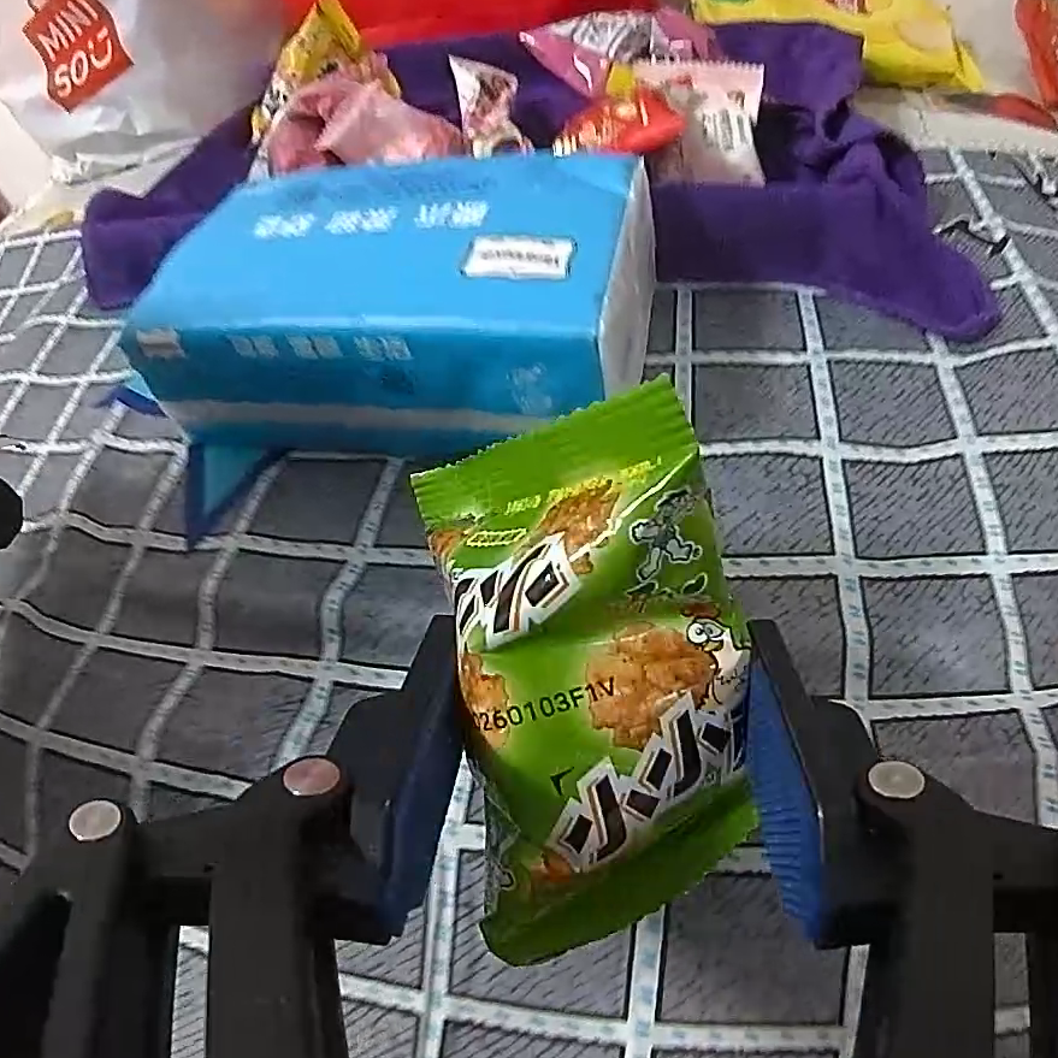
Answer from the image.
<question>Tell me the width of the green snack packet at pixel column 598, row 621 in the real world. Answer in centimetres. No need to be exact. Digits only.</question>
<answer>4</answer>
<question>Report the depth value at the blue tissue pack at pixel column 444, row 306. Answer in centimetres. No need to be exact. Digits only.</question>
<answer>18</answer>
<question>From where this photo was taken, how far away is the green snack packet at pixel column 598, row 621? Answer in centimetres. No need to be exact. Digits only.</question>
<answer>10</answer>
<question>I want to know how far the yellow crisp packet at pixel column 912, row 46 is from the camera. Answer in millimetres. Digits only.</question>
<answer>361</answer>
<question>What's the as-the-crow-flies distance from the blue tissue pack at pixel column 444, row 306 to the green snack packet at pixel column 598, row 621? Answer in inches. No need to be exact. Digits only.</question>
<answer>4</answer>
